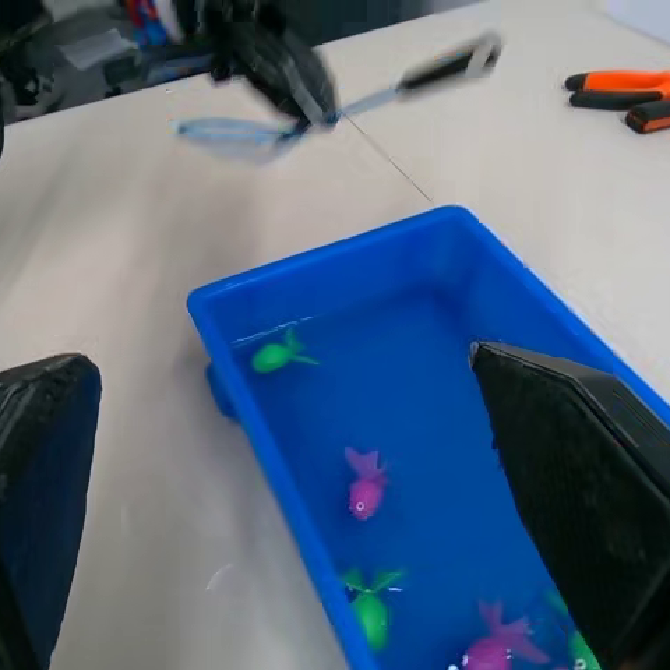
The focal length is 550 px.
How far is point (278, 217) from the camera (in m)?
0.496
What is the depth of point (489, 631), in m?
0.252
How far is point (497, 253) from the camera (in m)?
0.345
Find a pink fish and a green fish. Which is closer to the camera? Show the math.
Pink fish: at (365, 492), depth: about 29.8 cm
Green fish: at (272, 356), depth: about 36.8 cm
Compare the depths: 29.8 < 36.8
Answer: pink fish
